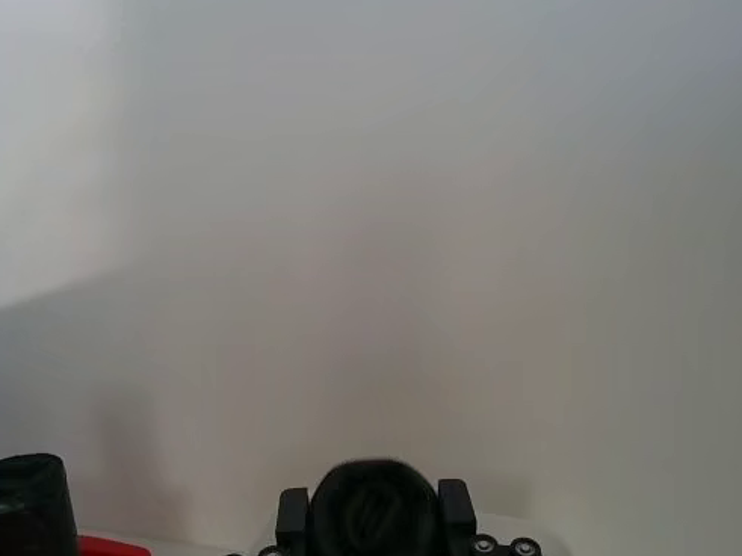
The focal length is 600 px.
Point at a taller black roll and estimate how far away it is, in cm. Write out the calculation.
Pixel: (374, 538)
Opposite edges: (310, 549), (440, 549)
Size in the image = 440 − 310 = 130 px
Real size ≈ 3.1 cm
Depth = focal length × real size / size in the image = 600 × 3.1 / 130 = 14.3 cm
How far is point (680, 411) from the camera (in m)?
0.42
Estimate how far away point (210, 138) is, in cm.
41.6
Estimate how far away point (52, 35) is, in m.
0.41
